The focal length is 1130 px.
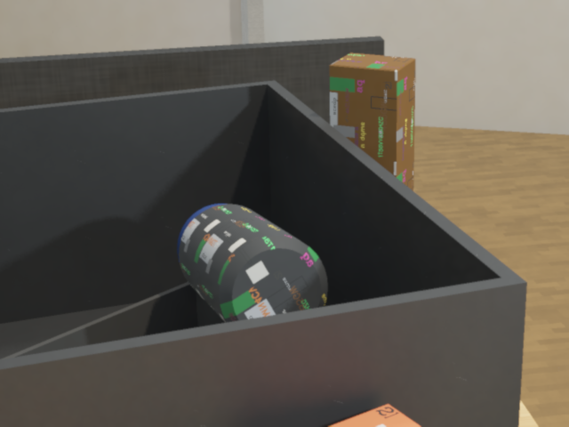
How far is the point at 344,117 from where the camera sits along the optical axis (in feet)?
2.561

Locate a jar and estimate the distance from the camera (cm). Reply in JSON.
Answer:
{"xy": [248, 264], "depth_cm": 63.2}

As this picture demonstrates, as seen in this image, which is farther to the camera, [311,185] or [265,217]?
[265,217]

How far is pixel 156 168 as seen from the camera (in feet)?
2.847

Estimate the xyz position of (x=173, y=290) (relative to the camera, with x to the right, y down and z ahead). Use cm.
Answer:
(-7.6, 5.2, 77.2)

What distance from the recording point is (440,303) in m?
0.515

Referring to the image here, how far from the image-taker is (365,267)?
27.98 inches

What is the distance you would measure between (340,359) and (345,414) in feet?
0.094

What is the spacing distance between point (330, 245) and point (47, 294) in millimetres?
241

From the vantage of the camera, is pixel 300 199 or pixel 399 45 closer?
pixel 300 199

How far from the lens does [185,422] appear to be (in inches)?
19.50

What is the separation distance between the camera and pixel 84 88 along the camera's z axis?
1.087m

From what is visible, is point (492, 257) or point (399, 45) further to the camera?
point (399, 45)

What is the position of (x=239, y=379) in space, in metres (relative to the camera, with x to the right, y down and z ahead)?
(-0.020, 0.073, 0.496)

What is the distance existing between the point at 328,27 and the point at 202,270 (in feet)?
10.842

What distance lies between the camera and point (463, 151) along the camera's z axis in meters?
3.665

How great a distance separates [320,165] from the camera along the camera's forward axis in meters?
0.772

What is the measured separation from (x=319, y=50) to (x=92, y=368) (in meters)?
0.683
